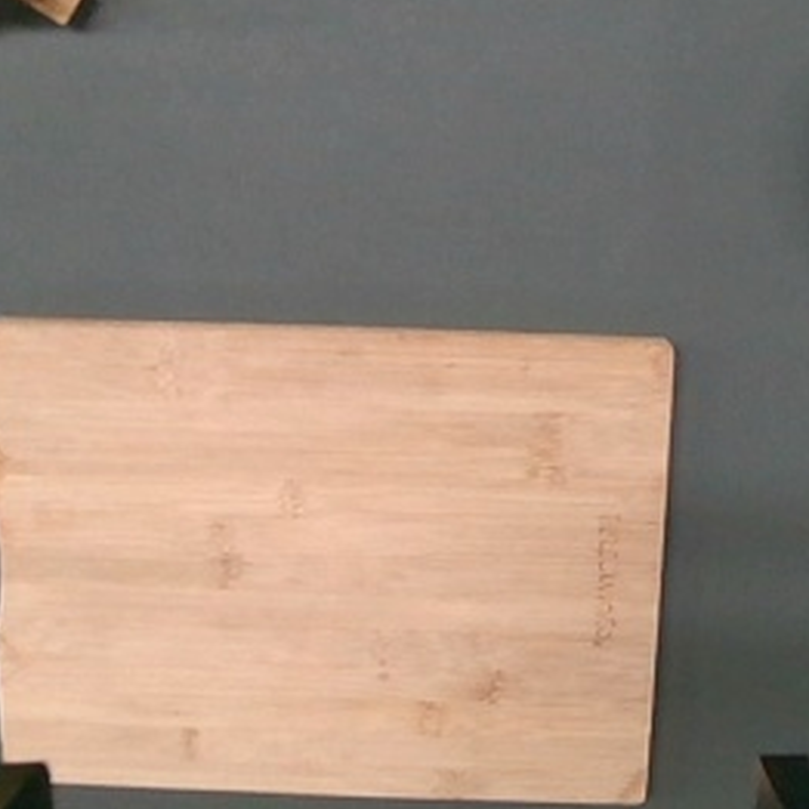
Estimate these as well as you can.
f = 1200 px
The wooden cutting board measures 32.6 centimeters across.
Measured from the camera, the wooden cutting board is 58.9 centimeters away.
